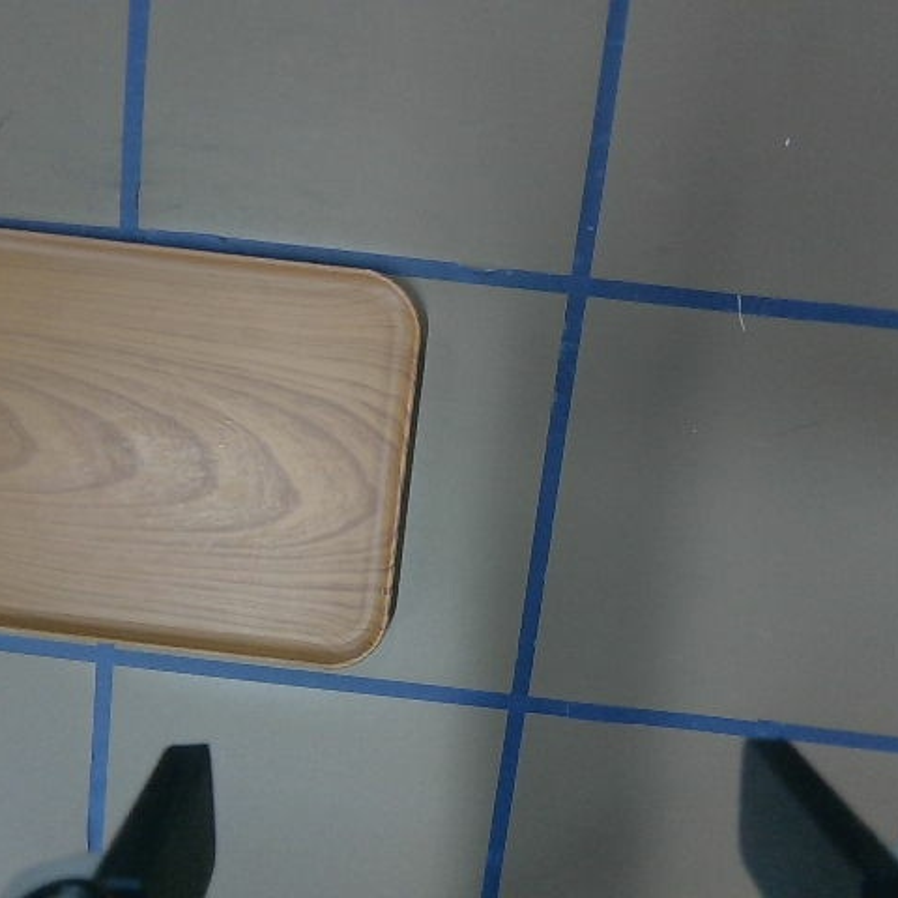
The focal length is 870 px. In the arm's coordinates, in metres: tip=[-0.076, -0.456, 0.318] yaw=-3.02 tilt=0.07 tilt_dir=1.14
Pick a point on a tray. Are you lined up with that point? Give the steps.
Tray: pixel (113, 440)
Going straight down, the gripper lands at: (446, 460)
Gap right in the image: about -0.186 m
Gap up in the image: about 0.012 m
Image right, in the arm's axes = (cos(yaw), sin(yaw)) = (cos(-3.02), sin(-3.02)) = (-0.993, -0.121)
Image up, in the arm's axes = (-sin(yaw), cos(yaw)) = (0.121, -0.993)
Move = gap right * image right + gap up * image up = -0.186 * (-0.993, -0.121) + 0.012 * (0.121, -0.993) = (0.186, 0.011) m
New position = tip + move = (-0.076, -0.456) + (0.186, 0.011) = (0.110, -0.445) m
Distance to move = sqrt(0.186^2 + 0.011^2) = 0.186 m
Lined up (within 0.02 m)? 0.186 >= 0.02, so no
